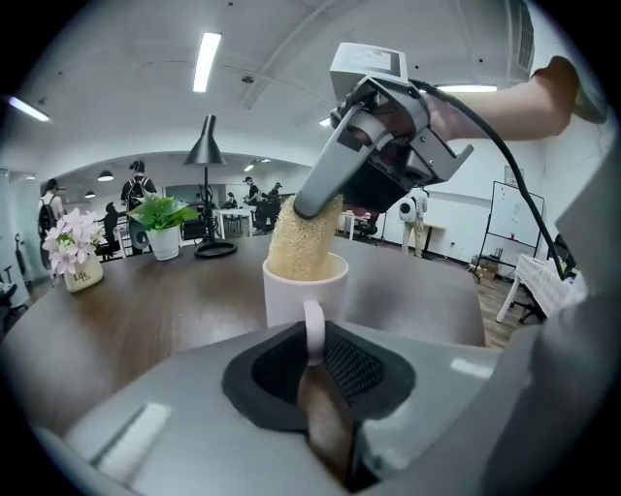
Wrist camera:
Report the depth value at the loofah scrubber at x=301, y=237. around 0.13 m
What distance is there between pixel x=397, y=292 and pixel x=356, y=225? around 3.46 m
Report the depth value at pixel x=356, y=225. around 3.51 m
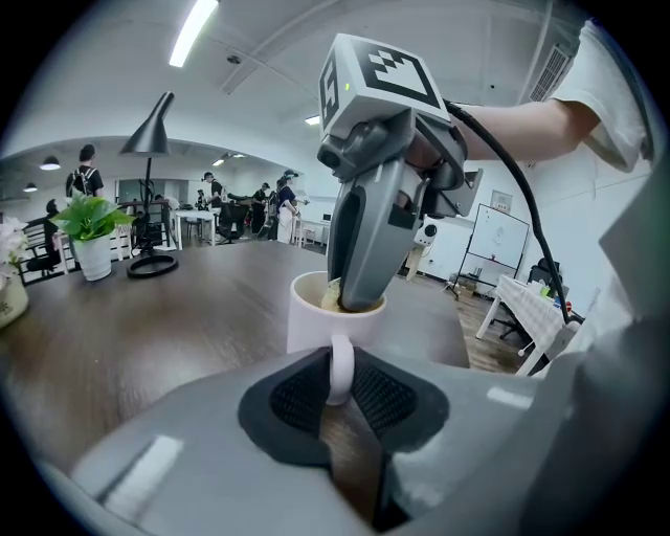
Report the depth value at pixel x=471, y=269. around 2.66 m
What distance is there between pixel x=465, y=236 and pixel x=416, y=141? around 3.73 m
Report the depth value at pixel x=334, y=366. around 0.09 m
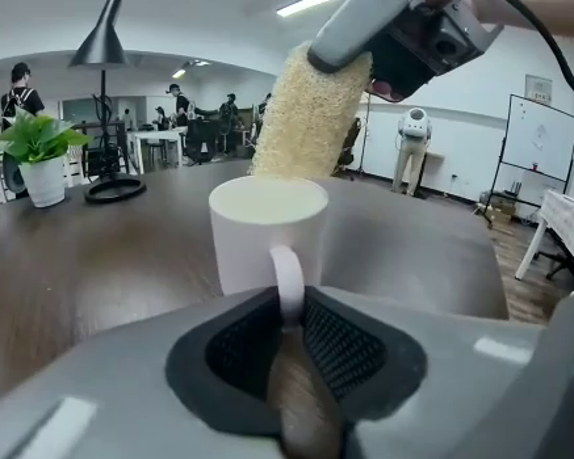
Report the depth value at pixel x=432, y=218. around 0.34 m
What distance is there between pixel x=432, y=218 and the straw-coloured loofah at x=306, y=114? around 0.36 m
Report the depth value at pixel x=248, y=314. around 0.09 m
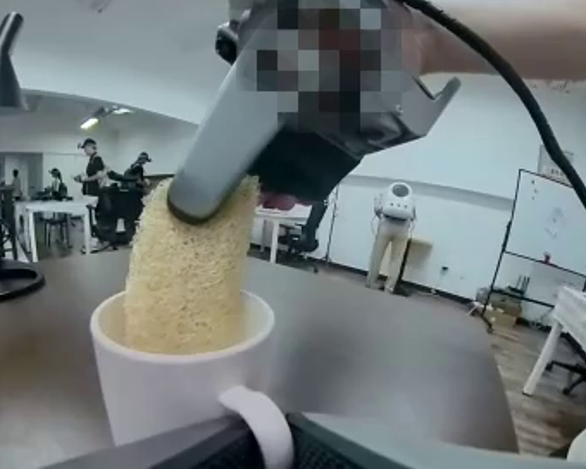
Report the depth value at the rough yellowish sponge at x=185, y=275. around 0.11 m
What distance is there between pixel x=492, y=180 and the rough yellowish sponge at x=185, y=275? around 3.79 m
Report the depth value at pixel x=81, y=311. around 0.26 m
